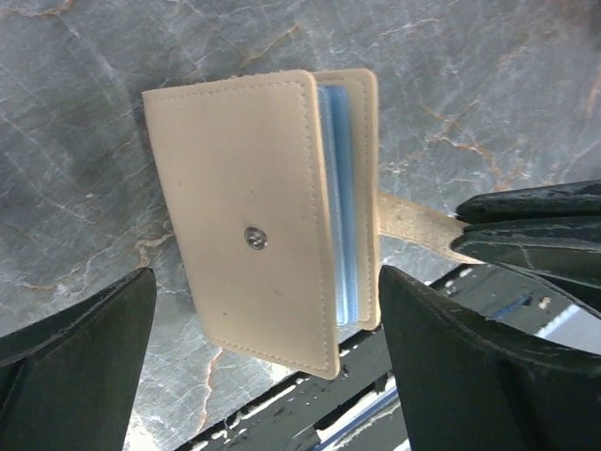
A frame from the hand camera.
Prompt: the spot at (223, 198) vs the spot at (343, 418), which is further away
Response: The spot at (343, 418).

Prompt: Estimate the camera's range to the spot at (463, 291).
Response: ~0.298 metres.

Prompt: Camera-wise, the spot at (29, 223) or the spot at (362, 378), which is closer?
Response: The spot at (29, 223).

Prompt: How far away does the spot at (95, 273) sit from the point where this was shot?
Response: ~0.157 metres.

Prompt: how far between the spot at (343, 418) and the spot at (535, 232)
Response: ~0.205 metres.

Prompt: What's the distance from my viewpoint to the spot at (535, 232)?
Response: ~0.109 metres.

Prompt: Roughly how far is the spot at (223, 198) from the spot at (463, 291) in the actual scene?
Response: ~0.220 metres.

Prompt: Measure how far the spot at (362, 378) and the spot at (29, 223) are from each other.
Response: ~0.213 metres.

